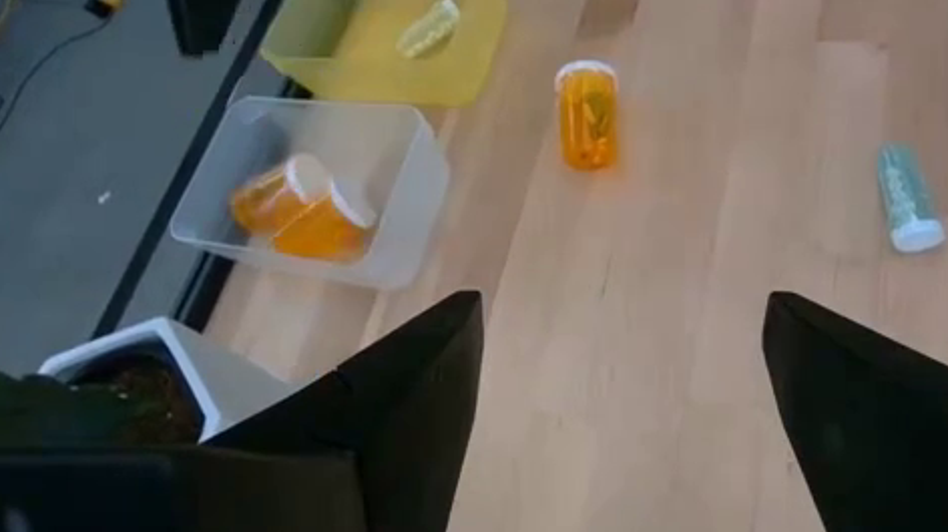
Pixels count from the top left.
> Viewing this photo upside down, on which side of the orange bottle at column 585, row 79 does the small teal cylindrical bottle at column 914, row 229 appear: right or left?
Left.
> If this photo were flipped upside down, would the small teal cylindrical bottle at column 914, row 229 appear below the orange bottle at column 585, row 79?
No.
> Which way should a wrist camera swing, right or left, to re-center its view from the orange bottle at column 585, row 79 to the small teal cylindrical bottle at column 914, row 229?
Right.
